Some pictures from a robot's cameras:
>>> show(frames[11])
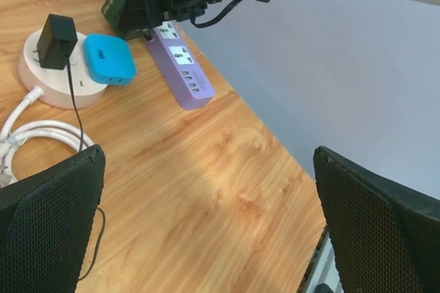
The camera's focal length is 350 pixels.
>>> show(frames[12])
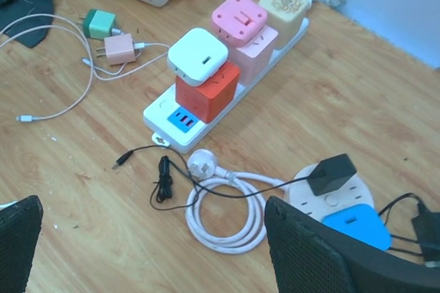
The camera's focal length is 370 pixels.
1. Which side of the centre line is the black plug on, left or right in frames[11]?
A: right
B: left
B
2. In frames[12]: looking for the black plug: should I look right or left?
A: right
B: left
A
